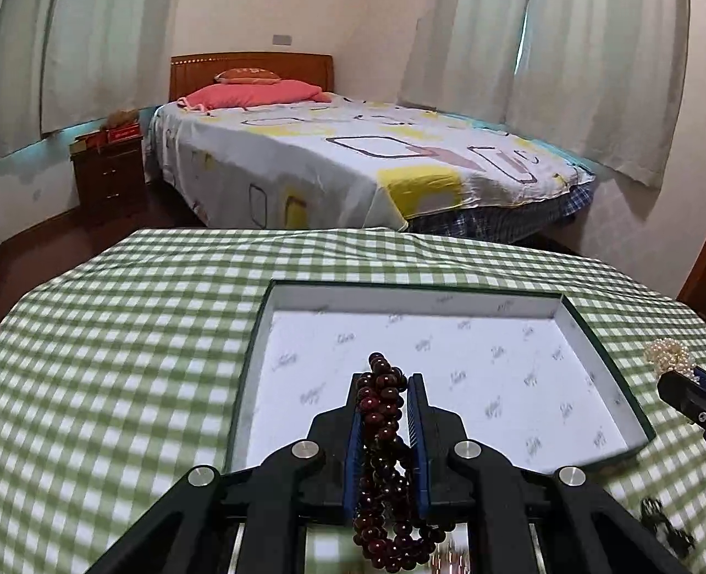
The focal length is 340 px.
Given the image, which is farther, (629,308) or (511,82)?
(511,82)

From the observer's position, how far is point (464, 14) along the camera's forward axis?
1405mm

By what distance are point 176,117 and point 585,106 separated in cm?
201.5

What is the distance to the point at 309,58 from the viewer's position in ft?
7.535

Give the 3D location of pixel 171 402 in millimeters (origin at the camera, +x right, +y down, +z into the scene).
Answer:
(-150, 91, 237)

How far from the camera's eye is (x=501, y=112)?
158.0cm

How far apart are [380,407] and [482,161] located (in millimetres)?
930

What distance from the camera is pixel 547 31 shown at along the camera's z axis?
113.7cm

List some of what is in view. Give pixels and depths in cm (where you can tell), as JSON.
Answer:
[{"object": "shallow dark-green box", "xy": [616, 381], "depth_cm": 24.0}, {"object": "dark red bead bracelet", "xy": [382, 442]}, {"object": "tabletop", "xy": [113, 365], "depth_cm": 25.6}]

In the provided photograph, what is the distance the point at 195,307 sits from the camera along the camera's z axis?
1.103 ft

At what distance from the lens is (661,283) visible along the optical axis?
1193 mm

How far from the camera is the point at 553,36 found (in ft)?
3.703

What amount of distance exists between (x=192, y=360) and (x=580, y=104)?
1790 mm

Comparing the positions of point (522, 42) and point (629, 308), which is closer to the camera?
point (629, 308)

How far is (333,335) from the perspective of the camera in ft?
1.035

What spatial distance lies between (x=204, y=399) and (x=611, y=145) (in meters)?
1.813

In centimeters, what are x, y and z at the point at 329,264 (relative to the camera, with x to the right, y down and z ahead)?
(-2.8, -2.7, 41.0)

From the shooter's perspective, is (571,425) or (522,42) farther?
(522,42)
